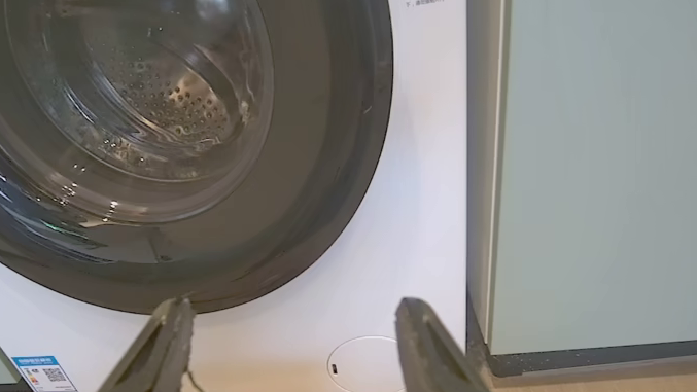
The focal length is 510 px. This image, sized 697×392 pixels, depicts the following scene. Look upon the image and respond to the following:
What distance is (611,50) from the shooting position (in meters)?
0.453

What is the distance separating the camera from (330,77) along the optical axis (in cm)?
40.8

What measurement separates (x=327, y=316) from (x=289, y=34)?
315 millimetres

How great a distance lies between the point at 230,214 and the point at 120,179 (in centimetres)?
12.9

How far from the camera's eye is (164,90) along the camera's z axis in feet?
1.535

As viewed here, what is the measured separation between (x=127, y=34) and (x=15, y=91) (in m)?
0.129

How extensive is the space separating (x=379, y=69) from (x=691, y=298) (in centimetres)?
45.3

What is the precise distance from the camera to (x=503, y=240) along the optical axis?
1.780 feet

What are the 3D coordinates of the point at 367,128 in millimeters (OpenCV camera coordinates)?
(13, -54, 417)

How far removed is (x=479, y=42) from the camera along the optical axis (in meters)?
0.448

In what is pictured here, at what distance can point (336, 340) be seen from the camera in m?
0.591

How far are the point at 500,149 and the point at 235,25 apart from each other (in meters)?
0.264

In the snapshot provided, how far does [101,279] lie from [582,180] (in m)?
0.492

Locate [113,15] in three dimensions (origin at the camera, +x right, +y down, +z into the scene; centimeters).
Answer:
(-20.7, -15.9, 43.3)

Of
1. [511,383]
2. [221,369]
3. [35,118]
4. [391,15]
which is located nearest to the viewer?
[391,15]

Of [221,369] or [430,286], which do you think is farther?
[221,369]

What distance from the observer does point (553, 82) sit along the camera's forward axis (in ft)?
1.524

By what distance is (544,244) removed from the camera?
0.547 metres

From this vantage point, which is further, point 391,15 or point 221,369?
point 221,369

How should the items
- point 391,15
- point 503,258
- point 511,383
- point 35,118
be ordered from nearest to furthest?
point 391,15 → point 35,118 → point 503,258 → point 511,383

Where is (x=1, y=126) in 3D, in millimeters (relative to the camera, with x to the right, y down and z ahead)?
(-340, -70, 463)

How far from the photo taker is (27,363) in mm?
619

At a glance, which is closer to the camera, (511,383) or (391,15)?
(391,15)
